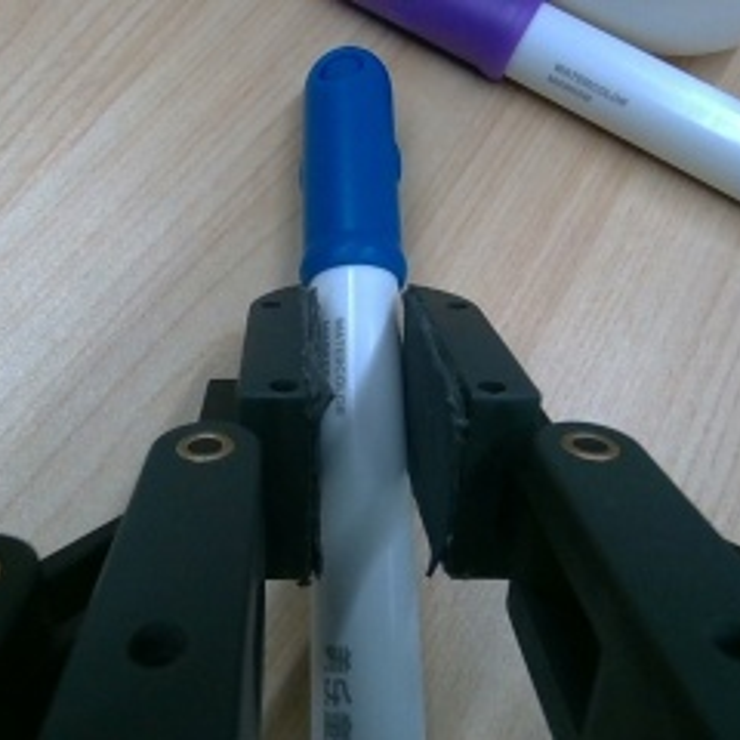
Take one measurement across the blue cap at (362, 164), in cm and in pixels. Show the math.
Actual size ≈ 1.5 cm
Endpoints: (303, 164), (399, 164)
Size in pixels = 399 − 303 = 96 px
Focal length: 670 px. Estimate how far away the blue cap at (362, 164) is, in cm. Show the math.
Distance from the camera = focal length × actual size / size in pixels = 670 × 1.5 / 96 = 10.5 cm
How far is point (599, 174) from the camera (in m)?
0.13
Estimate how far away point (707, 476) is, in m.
0.11
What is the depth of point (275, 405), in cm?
7.6
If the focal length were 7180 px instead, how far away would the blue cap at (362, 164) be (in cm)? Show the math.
Distance from the camera = focal length × actual size / size in pixels = 7180 × 1.5 / 96 = 112.2 cm
